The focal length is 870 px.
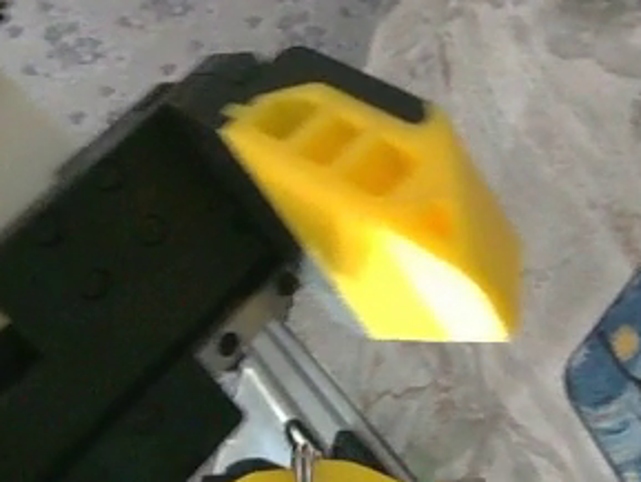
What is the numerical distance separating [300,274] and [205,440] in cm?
4.2

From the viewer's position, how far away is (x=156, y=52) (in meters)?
0.72

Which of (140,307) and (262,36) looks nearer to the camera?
(140,307)

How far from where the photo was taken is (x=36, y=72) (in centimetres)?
69.1

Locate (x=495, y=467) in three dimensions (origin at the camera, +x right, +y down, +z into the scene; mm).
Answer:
(103, 132, 522)

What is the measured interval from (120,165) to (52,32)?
22.15 inches

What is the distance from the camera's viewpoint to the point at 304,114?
0.16 m

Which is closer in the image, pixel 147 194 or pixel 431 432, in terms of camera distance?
pixel 147 194

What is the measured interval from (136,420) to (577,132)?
380mm

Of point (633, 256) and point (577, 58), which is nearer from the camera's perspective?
point (633, 256)

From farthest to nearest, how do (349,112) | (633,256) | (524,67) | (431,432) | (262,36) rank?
(262,36)
(431,432)
(524,67)
(633,256)
(349,112)

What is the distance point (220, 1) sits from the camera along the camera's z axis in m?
0.73

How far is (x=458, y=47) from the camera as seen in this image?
1.998 ft

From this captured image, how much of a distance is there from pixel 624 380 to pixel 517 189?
0.20 metres

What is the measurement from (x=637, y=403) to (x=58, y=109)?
52.7 centimetres

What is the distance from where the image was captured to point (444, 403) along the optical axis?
57.4 cm

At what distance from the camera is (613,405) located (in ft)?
1.17

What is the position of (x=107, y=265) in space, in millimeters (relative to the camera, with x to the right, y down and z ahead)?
(-43, 5, 176)

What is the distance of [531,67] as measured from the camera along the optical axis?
54.0 centimetres

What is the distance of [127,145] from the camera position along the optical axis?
17.3 centimetres

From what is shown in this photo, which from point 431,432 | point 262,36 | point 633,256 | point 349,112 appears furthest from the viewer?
point 262,36

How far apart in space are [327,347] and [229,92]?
559 millimetres

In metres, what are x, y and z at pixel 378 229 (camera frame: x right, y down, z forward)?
(0.009, -0.002, 0.139)
